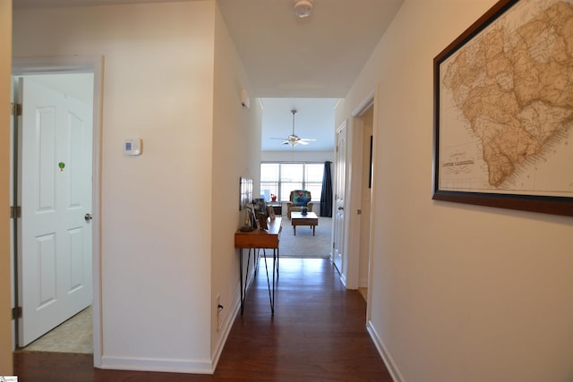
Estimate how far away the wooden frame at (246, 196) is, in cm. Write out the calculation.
Endpoints: (241, 177), (241, 210)
True span ≈ 37.6 cm
Apparent span = 210 - 177 = 33 px
Focal length ≈ 220 px
Depth = focal length × true span / apparent span = 220 × 37.6 / 33 = 250.7 cm
